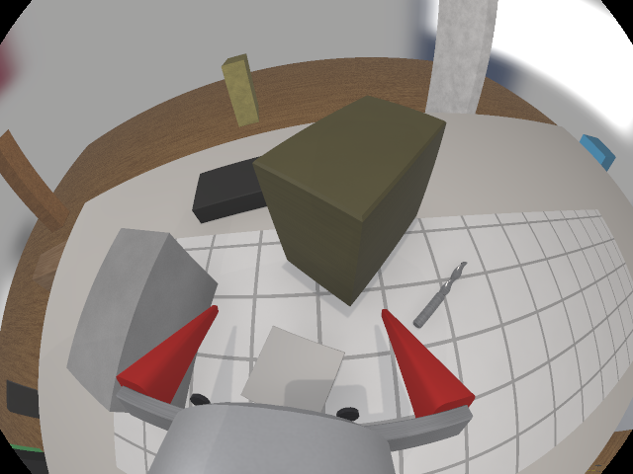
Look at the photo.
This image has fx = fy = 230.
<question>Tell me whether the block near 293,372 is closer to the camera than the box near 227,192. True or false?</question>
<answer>true</answer>
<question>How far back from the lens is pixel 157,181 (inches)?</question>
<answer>approx. 10.2 inches</answer>
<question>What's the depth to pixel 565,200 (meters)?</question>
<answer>approx. 0.183 meters</answer>
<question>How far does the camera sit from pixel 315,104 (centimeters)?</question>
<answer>approx. 202.0 centimeters</answer>
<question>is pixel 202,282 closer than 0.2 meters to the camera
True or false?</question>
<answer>true</answer>
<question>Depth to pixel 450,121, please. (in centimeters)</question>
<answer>approx. 28.9 centimeters</answer>
